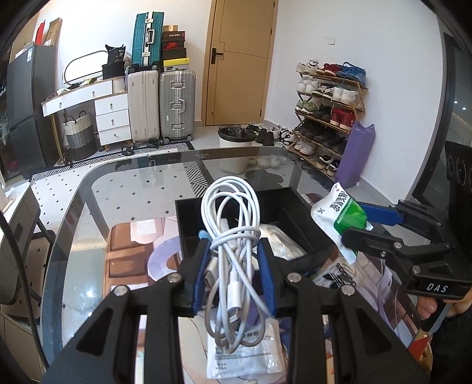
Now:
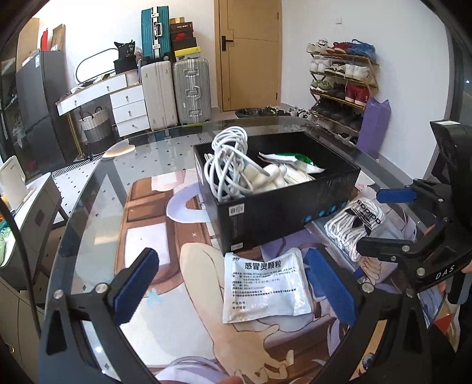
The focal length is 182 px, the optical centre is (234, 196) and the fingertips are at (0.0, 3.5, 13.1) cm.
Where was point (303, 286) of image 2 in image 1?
[277, 351]
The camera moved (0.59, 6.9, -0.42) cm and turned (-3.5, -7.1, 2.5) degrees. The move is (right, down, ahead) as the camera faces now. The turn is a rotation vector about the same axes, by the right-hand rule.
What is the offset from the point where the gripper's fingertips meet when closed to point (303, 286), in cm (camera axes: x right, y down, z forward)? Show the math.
Match in image 1: (277, 351)
Lens distortion: too large to triangulate
Estimated depth ≈ 14.3 cm
Right of the camera ≈ 6.3 cm
Down from the camera ≈ 8.3 cm
From the fingertips = (right, down, depth) - fingertips = (6.3, 8.3, 14.3) - (0.0, 3.5, 13.1) = (6.3, 4.8, 1.2) cm
If I closed now, would that point be between the fingertips? no
